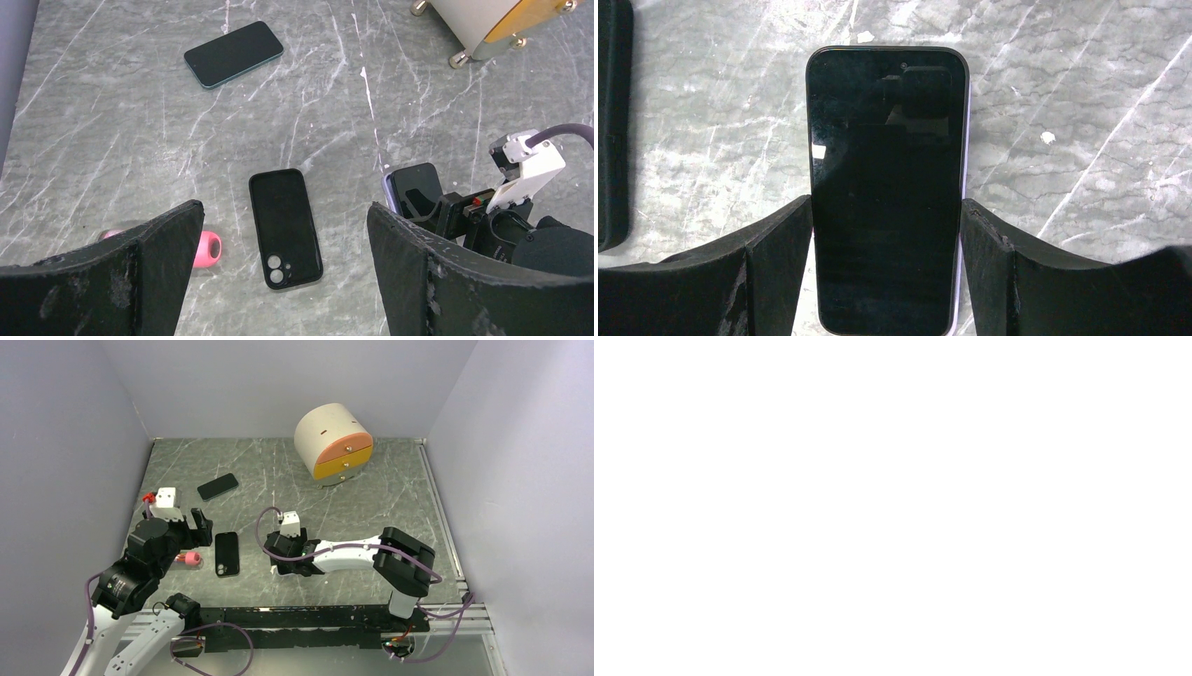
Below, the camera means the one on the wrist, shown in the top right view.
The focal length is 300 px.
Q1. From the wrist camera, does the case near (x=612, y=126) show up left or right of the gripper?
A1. left

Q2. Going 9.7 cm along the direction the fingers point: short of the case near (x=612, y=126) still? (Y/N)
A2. N

